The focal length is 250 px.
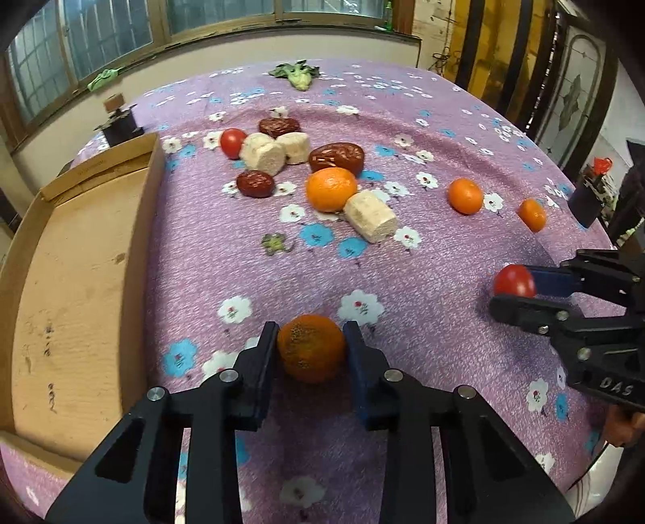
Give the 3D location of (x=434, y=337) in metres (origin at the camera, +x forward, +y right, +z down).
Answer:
(0.127, 0.072, 0.042)

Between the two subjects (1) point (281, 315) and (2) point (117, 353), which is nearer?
(2) point (117, 353)

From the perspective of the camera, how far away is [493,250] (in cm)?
16.4

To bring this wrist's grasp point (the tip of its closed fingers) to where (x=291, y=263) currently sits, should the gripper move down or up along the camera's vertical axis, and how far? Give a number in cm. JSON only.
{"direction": "up", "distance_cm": 3.6}

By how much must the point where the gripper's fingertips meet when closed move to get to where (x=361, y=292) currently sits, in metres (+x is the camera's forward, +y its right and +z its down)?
(0.014, 0.030, -0.018)

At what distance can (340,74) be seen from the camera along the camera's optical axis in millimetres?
426

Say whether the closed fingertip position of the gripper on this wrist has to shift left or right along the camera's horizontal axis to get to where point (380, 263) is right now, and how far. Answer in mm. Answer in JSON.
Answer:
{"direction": "right", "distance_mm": 45}

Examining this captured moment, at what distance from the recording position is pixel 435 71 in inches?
40.64

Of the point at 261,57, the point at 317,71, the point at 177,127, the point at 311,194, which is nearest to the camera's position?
the point at 311,194

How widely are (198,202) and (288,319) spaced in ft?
0.424

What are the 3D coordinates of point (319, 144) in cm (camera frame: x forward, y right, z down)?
(23.3, 0.9, -12.2)

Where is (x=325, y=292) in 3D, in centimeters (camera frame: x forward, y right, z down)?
(14.4, 0.9, 1.6)

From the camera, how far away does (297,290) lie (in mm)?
145

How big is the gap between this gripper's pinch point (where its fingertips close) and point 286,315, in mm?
16

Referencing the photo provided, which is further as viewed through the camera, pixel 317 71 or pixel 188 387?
pixel 317 71

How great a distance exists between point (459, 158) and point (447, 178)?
40mm

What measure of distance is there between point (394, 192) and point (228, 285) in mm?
150

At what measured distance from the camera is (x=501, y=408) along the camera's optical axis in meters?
0.097

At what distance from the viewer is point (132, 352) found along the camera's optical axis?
0.100 m

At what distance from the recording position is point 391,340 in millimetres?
127

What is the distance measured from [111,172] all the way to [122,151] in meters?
0.032

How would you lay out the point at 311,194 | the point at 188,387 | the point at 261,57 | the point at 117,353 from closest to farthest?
the point at 117,353 < the point at 188,387 < the point at 311,194 < the point at 261,57

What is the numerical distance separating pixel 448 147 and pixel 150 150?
0.325 m

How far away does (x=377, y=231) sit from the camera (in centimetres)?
15.2

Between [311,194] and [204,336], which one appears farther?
[311,194]

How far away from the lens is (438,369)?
116 mm

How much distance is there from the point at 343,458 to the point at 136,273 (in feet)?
0.508
